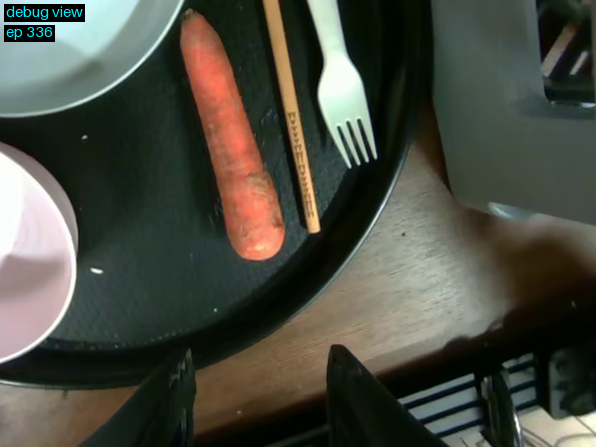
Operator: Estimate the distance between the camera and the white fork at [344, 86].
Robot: about 21.8 centimeters
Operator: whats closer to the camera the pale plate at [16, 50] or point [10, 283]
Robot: the pale plate at [16, 50]
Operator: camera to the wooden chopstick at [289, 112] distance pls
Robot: about 21.9 centimeters
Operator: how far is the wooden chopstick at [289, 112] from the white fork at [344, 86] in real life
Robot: about 3.2 centimeters
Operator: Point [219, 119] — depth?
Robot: about 19.7 centimeters
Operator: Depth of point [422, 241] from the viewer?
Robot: about 27.6 centimeters
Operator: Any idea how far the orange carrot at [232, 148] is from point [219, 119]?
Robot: about 1.5 centimeters
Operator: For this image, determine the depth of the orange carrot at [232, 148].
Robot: about 20.1 centimeters
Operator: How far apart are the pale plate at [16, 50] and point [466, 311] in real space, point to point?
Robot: about 32.2 centimeters
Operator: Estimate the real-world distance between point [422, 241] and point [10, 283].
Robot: about 25.4 centimeters
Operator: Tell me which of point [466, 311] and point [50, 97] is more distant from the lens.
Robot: point [466, 311]
